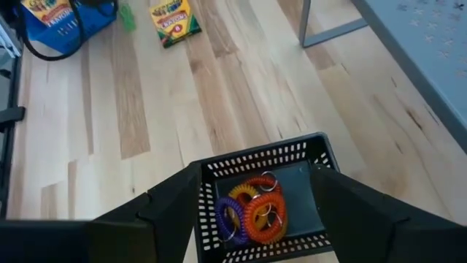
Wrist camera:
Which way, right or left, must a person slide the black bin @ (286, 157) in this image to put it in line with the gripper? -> left
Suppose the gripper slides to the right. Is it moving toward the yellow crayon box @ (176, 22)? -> no
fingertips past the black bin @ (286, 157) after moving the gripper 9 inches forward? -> yes
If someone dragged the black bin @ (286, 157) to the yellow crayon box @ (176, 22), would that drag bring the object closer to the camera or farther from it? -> farther
